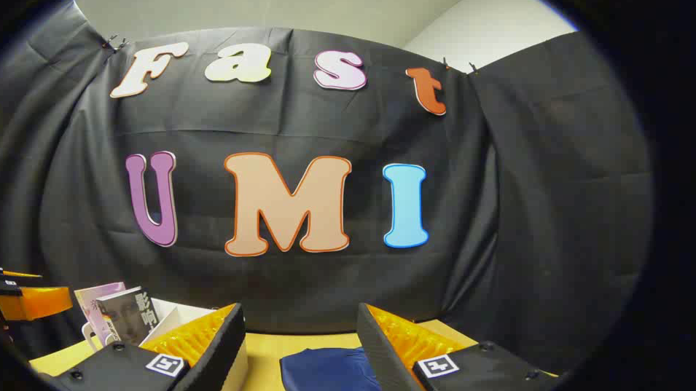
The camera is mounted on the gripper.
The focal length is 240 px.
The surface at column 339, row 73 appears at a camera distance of 68.3cm.
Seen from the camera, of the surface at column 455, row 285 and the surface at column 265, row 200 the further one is the surface at column 455, row 285.
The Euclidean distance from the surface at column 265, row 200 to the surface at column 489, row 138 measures 101.7cm.
